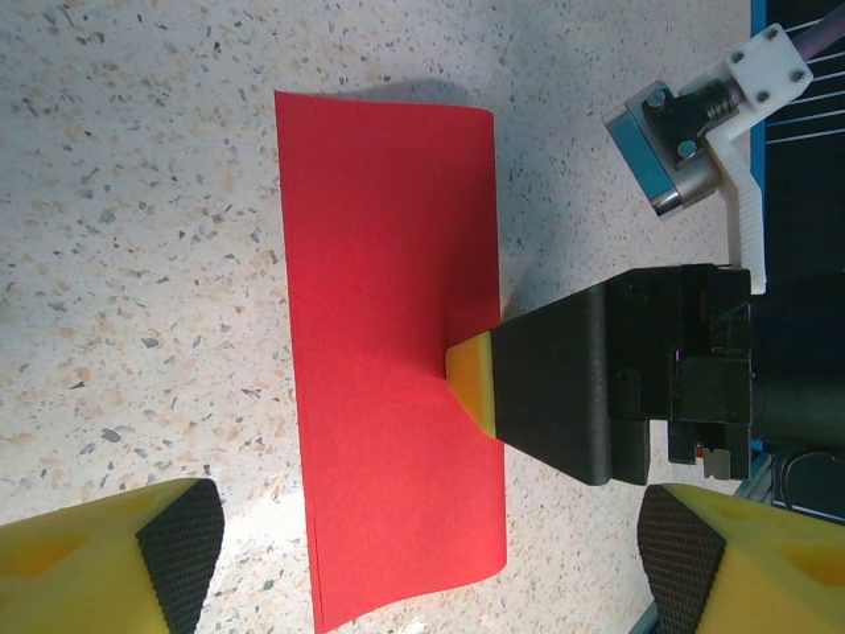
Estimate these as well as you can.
Centering the claw on the red paper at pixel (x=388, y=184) means moving it 1 inch to the left and 1 inch up.
The red paper lies ahead of the gripper tips, along the gripper axis, by 5 inches.
